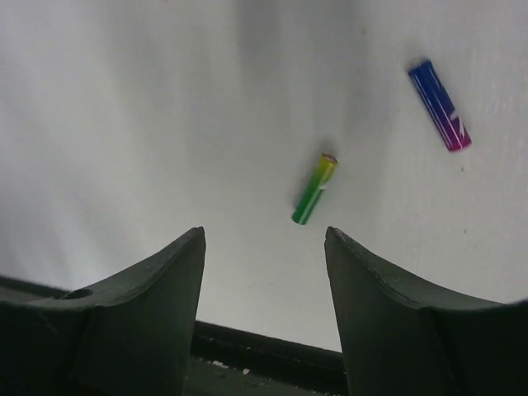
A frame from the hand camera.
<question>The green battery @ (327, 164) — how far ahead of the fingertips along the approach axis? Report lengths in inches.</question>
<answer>1.7</answer>
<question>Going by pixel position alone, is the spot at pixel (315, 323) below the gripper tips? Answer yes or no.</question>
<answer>yes</answer>
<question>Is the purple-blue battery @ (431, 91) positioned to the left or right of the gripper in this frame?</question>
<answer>right</answer>
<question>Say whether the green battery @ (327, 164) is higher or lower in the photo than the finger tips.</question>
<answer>higher</answer>
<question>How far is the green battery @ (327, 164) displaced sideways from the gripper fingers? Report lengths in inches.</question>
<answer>right 1.3</answer>
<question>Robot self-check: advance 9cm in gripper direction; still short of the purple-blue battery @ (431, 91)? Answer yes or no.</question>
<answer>no</answer>
